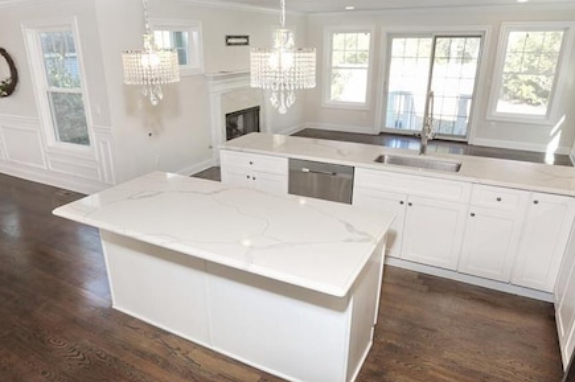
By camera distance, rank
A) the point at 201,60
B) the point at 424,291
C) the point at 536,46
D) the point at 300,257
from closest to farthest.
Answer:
1. the point at 300,257
2. the point at 424,291
3. the point at 201,60
4. the point at 536,46

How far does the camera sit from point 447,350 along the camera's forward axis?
8.31ft

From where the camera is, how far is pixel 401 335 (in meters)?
2.66

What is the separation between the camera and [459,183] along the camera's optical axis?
3030mm

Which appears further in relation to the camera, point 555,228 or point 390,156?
point 390,156

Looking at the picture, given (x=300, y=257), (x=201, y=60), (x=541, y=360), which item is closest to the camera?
(x=300, y=257)

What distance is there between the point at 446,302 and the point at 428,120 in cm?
147

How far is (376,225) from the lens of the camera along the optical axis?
2194 millimetres

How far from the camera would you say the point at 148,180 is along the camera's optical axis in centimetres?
288

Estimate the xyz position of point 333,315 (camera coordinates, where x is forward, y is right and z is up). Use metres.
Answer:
(2.00, 0.22, -0.62)

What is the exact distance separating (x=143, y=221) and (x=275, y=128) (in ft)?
18.8

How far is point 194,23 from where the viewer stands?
17.6 feet

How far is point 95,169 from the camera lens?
4844 millimetres

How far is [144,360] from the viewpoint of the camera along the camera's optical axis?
7.83 ft

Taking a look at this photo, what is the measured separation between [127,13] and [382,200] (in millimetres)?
3416

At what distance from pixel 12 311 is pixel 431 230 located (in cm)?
320

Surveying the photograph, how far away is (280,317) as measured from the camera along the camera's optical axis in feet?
7.05

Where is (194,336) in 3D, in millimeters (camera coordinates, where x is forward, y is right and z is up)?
(2525, -596, -932)

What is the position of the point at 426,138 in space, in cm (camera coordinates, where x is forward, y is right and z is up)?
(351, 116, 44)

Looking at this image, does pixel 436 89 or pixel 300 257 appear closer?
pixel 300 257

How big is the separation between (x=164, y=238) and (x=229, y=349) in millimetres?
877

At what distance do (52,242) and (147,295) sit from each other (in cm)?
180

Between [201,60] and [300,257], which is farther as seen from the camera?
[201,60]
